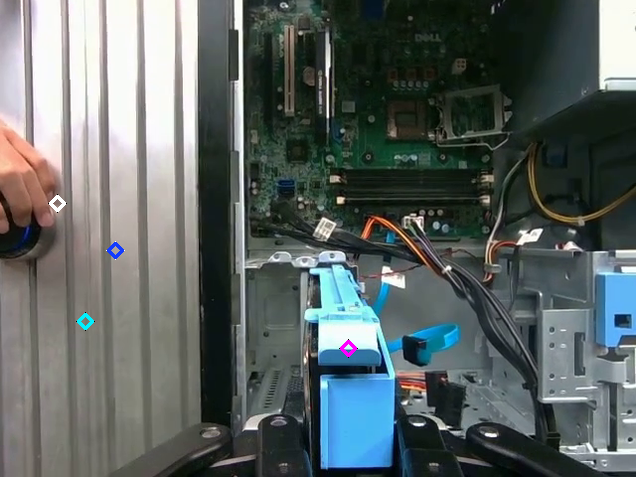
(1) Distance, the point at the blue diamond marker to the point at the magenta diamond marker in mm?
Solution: about 380 millimetres
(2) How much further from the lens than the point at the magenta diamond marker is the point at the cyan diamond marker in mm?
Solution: about 309 millimetres
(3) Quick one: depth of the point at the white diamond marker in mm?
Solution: about 414 millimetres
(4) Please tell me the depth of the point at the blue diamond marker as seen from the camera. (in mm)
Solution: about 414 millimetres
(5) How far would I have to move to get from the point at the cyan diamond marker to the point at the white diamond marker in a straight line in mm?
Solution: about 129 millimetres
